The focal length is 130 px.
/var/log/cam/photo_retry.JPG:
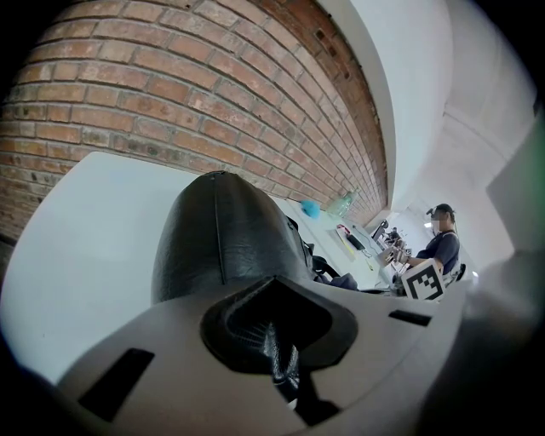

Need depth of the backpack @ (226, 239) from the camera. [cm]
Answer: ~12.7 cm
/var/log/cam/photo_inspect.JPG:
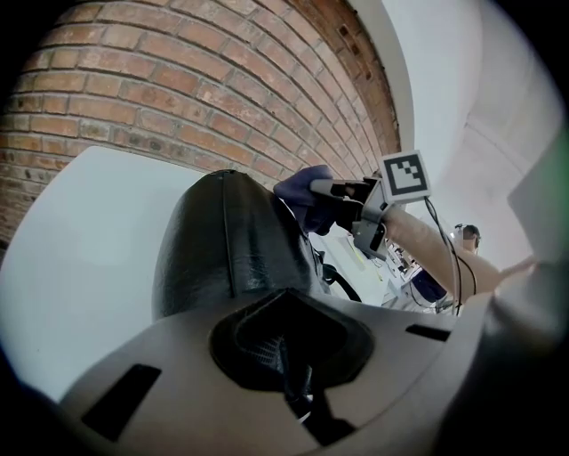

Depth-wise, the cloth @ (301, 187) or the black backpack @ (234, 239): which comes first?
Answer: the black backpack
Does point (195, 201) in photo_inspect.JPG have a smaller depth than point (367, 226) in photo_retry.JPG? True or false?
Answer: true
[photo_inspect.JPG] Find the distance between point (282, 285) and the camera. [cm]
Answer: ~11.4 cm
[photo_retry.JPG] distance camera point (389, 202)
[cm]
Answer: ~190.6 cm
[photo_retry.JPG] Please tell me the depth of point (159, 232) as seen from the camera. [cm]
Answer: ~18.6 cm
